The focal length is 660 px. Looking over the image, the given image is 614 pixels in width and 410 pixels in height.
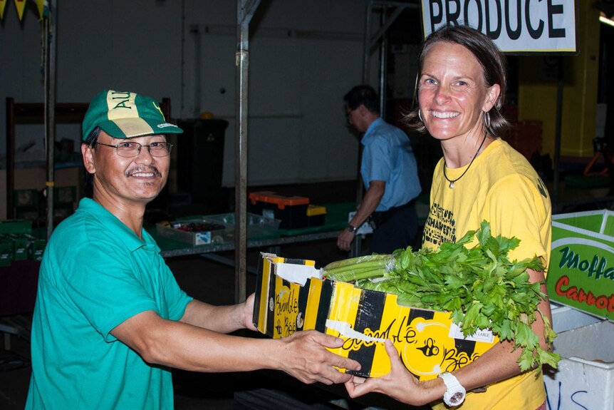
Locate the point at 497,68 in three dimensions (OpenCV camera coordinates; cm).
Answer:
(64, -46, 222)

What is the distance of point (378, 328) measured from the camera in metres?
1.92

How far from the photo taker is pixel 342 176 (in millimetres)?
15891

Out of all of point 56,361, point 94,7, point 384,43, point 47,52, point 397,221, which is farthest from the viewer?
point 94,7

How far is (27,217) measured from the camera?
8.37 m

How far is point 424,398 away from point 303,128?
13.4 m

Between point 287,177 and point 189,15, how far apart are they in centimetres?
413

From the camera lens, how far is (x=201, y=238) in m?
5.75

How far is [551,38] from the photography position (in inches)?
130

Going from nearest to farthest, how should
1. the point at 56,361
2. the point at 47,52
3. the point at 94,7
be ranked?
the point at 56,361 → the point at 47,52 → the point at 94,7

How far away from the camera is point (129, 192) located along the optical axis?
85.8 inches

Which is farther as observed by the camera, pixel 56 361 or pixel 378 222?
pixel 378 222

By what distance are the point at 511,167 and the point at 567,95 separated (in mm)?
13210

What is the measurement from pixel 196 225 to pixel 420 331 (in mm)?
4412

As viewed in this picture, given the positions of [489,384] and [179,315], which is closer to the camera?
[489,384]

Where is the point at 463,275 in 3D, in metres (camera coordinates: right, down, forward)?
(0.45, 0.20, 1.90)

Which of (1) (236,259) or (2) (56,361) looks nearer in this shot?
(2) (56,361)

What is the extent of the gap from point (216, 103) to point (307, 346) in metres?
12.1

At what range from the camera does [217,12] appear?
13352 mm

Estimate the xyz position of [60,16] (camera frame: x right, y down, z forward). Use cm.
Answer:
(-437, -333, 1168)

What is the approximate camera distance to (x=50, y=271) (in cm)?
202

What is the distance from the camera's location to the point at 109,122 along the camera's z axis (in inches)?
84.1

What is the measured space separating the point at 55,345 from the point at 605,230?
340cm
